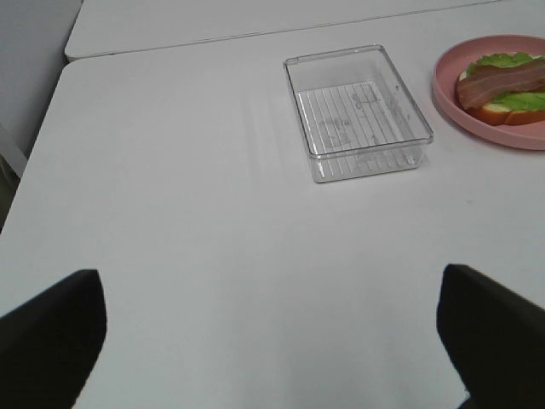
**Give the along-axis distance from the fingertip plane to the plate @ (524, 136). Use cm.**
34.6

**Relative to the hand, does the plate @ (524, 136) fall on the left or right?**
right

